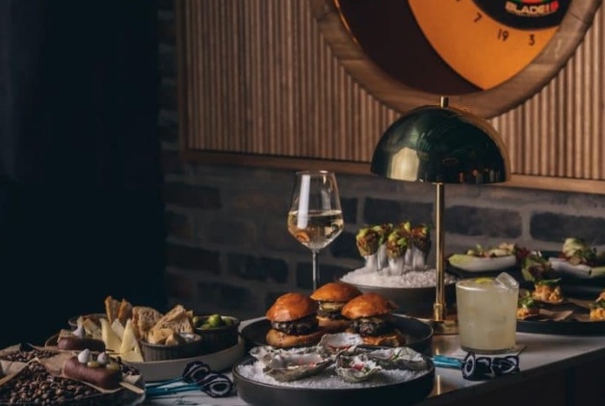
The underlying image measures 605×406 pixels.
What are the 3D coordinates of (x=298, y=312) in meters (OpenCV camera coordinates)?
(-0.01, 0.17, 2.12)

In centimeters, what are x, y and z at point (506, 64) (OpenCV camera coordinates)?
(48, -33, 316)

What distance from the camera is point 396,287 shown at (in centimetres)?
244

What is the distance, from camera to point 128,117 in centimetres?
384

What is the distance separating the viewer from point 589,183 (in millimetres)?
2894

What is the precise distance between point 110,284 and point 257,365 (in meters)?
2.02

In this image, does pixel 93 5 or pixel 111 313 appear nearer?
pixel 111 313

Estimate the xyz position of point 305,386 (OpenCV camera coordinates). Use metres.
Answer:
(0.00, 0.25, 1.80)

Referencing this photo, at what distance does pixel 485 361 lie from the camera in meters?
2.03

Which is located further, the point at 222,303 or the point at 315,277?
the point at 222,303

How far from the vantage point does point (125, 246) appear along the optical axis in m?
3.86

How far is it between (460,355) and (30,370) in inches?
28.2

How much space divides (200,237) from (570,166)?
4.15 feet

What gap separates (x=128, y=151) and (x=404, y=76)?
955mm

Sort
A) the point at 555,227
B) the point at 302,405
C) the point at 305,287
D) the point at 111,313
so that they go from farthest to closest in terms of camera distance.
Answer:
the point at 305,287 > the point at 555,227 > the point at 111,313 > the point at 302,405

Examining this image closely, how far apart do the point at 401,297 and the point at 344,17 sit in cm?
109

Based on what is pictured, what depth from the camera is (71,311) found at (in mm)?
3729

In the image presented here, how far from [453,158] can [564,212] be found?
0.86m

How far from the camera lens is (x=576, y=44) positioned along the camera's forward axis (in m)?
2.86

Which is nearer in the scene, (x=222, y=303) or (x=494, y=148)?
(x=494, y=148)

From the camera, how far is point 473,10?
3205mm

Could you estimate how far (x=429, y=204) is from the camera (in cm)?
325

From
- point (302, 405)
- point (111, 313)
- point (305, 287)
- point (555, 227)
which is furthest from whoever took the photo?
point (305, 287)
